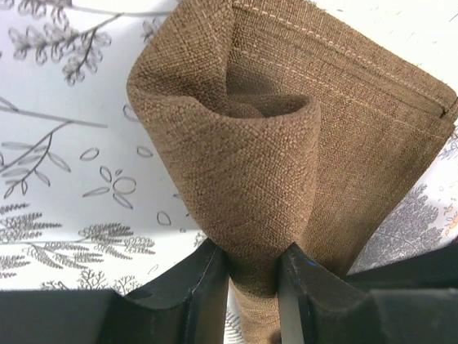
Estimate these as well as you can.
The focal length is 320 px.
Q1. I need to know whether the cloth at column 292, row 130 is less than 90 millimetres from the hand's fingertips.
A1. Yes.

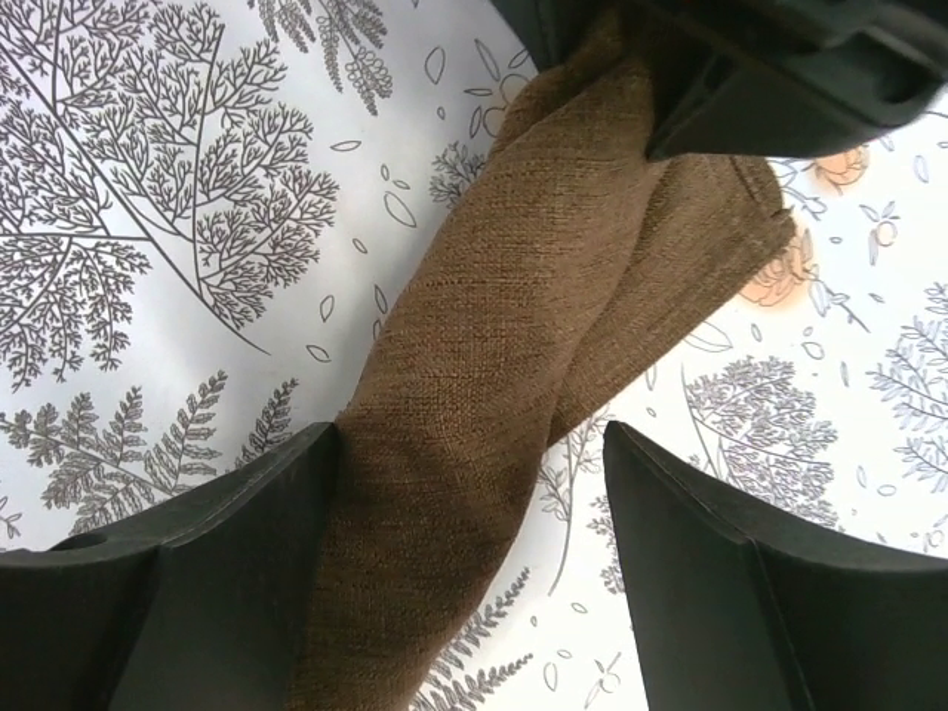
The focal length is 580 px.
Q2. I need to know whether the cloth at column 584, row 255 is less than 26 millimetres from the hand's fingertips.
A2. No.

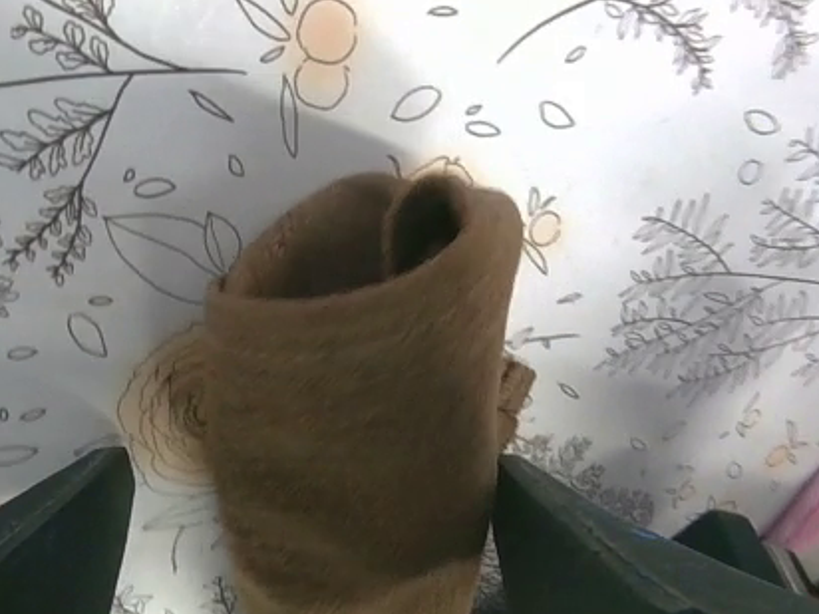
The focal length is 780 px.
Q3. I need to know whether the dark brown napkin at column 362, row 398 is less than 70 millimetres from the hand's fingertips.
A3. Yes.

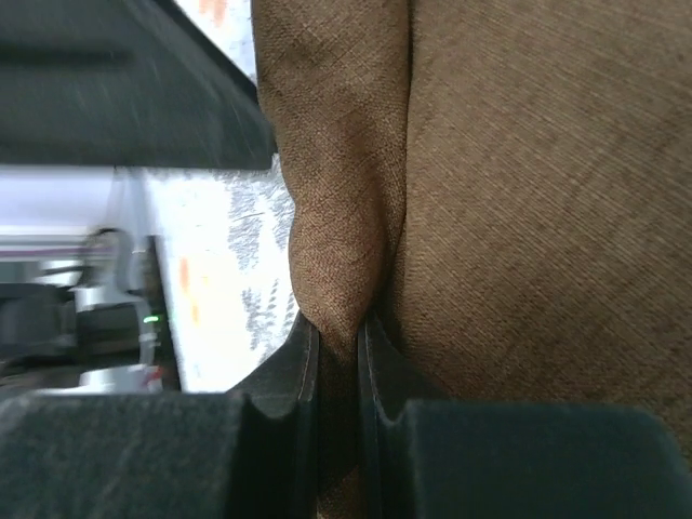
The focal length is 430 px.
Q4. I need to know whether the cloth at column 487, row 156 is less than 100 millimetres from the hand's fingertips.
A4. Yes.

